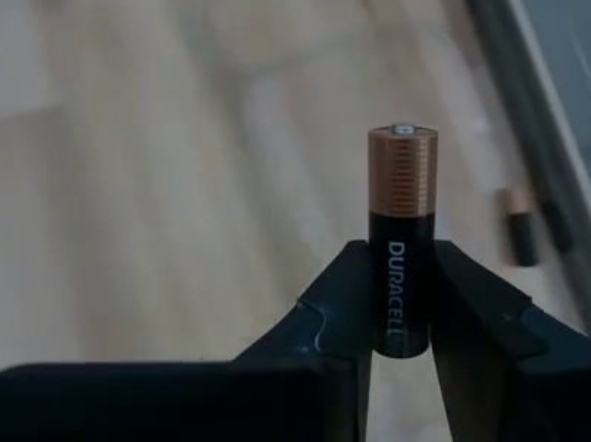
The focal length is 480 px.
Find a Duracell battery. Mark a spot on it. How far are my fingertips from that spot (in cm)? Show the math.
Where the fingertips would meet: at (394, 262), depth ≈ 10.9 cm
Duracell battery: at (405, 143), depth ≈ 9.2 cm
Ahead = object depth - fingertip depth = 9.2 - 10.9 = -1.7 cm
Right of the fingertips ≈ 0.0 cm
Down from the fingertips ≈ -2.6 cm
Distance = √(ahead² + right² + down²) = √((-1.7)² + 0.0² + (-2.6)²) = 3.1 cm
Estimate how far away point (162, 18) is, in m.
0.275
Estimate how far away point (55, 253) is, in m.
0.247
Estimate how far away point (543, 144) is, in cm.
29.4
